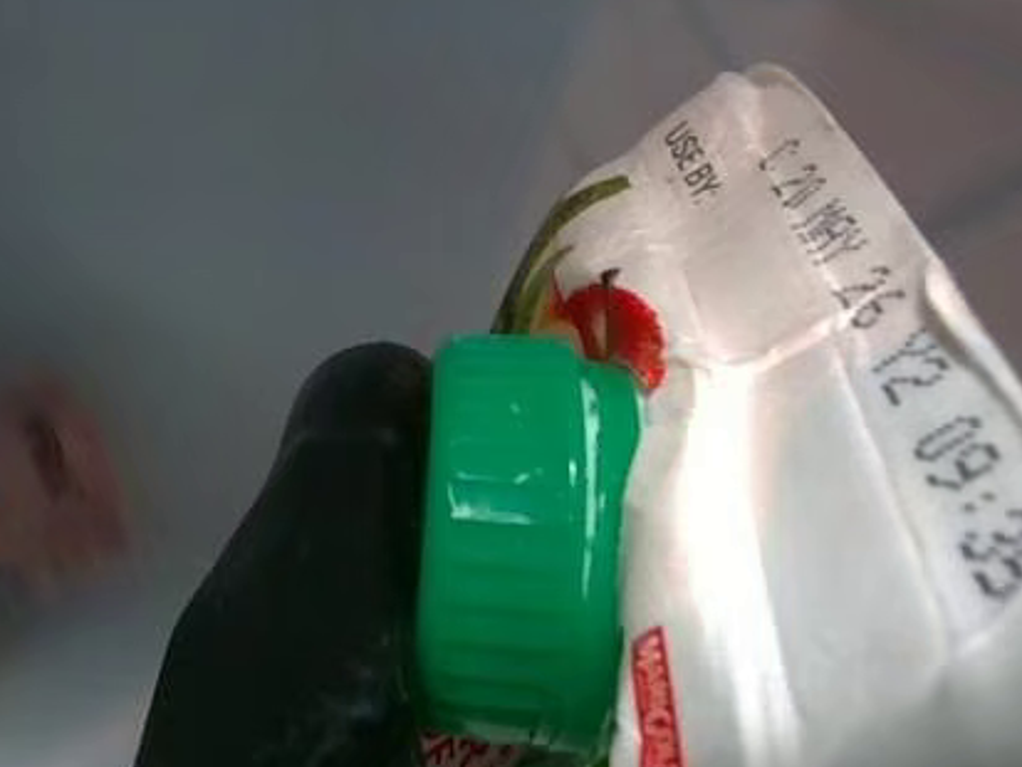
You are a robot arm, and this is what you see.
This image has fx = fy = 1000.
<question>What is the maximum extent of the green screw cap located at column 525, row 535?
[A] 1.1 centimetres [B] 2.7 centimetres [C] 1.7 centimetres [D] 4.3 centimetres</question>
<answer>[B]</answer>
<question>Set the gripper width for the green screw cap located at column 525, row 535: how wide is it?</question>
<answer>1.3 centimetres</answer>
